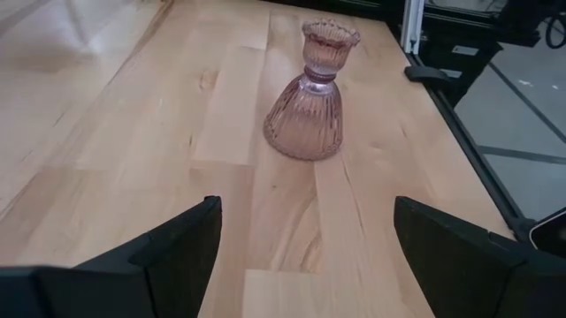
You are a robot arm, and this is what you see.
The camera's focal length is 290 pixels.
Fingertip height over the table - 0.074 m
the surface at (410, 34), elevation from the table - 0.018 m
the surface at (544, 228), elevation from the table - 0.025 m
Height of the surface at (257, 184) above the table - 0.000 m
